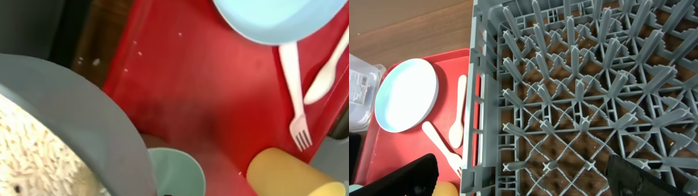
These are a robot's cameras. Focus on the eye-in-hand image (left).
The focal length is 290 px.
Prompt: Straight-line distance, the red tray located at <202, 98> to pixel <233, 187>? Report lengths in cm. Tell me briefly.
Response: Measured point to point, the red tray located at <202, 98> and pixel <233, 187> are 14.3 cm apart.

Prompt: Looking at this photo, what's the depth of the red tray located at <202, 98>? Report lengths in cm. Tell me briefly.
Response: The camera sees the red tray located at <202, 98> at a depth of 28.5 cm.

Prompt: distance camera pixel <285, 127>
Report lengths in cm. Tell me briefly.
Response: Looking through the camera, pixel <285, 127> is about 35.9 cm away.

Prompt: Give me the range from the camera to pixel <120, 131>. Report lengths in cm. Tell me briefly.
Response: From the lens, pixel <120, 131> is about 9.3 cm away.

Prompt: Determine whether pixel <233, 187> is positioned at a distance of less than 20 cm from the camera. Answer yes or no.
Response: No

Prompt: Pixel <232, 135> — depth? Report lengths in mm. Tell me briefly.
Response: Pixel <232, 135> has a depth from the camera of 324 mm.

